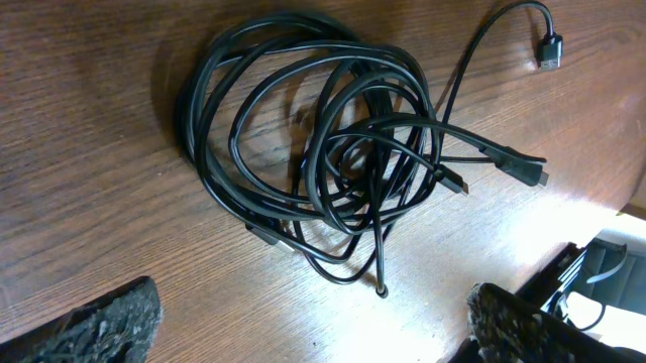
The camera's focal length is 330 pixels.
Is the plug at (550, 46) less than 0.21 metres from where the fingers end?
No.
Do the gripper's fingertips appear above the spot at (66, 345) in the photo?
Yes.
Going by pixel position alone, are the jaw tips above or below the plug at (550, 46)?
Below.
